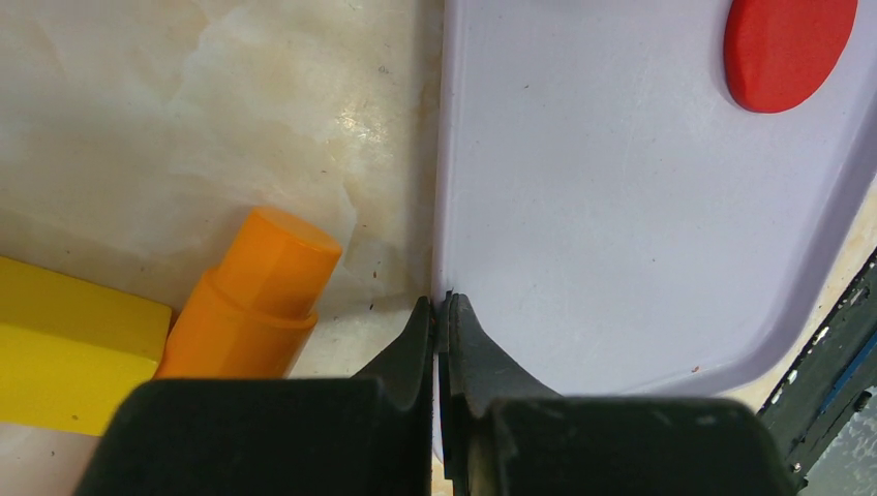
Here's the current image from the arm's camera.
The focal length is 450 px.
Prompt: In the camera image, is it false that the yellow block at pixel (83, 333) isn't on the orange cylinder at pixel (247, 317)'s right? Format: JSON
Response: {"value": "no"}

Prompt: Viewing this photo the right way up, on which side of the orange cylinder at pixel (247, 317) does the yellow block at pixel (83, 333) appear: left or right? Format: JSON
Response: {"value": "left"}

